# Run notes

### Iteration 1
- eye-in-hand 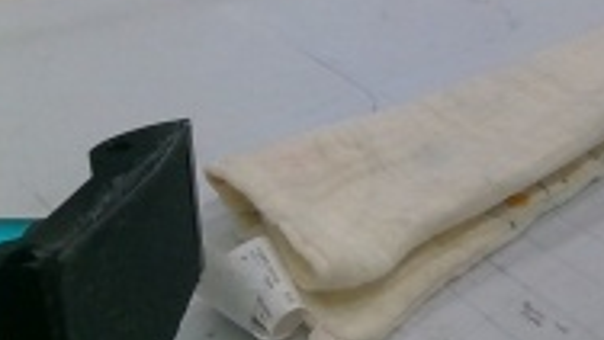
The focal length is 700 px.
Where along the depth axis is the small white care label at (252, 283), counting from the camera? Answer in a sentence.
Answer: The small white care label at (252, 283) has a depth from the camera of 0.200 m.
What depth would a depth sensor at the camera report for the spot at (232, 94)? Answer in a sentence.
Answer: The distance between the lens and the spot at (232, 94) is 0.323 m.
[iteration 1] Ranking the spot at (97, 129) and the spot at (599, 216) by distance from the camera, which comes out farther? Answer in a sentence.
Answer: Seen from the camera, of the spot at (97, 129) and the spot at (599, 216) the further one is the spot at (97, 129).

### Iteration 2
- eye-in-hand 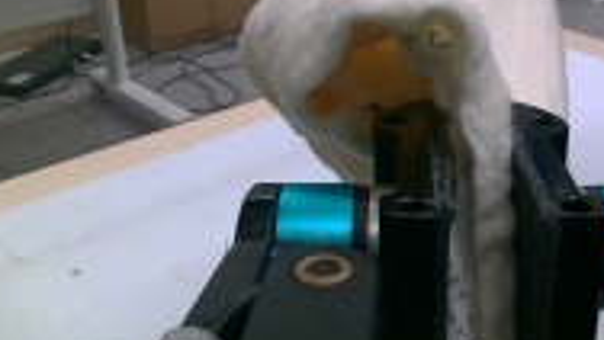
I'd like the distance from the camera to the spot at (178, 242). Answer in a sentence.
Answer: In this image, the depth of the spot at (178, 242) is roughly 0.434 m.
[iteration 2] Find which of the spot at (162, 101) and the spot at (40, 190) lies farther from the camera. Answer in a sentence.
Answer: In terms of distance to the camera, between the spot at (162, 101) and the spot at (40, 190) the larger belongs to the spot at (162, 101).
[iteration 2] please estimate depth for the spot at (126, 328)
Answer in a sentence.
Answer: From the lens, the spot at (126, 328) is about 0.372 m away.

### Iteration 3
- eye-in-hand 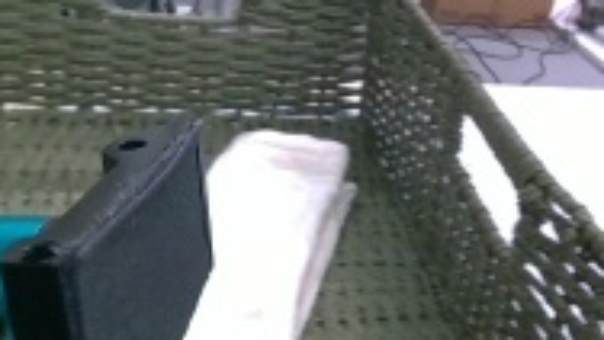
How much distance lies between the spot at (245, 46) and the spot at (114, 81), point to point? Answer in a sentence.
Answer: Taking depth into account, the spot at (245, 46) and the spot at (114, 81) are 0.084 m apart.
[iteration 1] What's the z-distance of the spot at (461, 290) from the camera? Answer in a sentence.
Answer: The camera sees the spot at (461, 290) at a depth of 0.221 m.
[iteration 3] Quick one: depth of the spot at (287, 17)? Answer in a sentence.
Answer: The distance from the camera to the spot at (287, 17) comes out to 0.444 m.
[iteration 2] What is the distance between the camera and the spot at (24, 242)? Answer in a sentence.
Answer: The z-distance from the camera to the spot at (24, 242) is 0.444 m.
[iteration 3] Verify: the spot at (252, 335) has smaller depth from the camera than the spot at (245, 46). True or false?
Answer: True.
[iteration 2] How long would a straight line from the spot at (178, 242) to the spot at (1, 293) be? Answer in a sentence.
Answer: Measured point to point, the spot at (178, 242) and the spot at (1, 293) are 0.095 m apart.
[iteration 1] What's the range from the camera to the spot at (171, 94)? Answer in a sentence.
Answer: The distance from the camera to the spot at (171, 94) is 0.324 m.
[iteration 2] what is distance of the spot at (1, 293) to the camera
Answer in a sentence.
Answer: By my estimate, the spot at (1, 293) is 0.404 m from the camera.
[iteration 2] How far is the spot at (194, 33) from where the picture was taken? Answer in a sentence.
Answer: Relative to the camera, the spot at (194, 33) sits at a depth of 2.622 m.
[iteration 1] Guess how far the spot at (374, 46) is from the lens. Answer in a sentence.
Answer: The spot at (374, 46) has a depth from the camera of 0.366 m.
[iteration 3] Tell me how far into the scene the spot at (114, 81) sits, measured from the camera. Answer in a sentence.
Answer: The distance from the camera to the spot at (114, 81) comes out to 0.450 m.
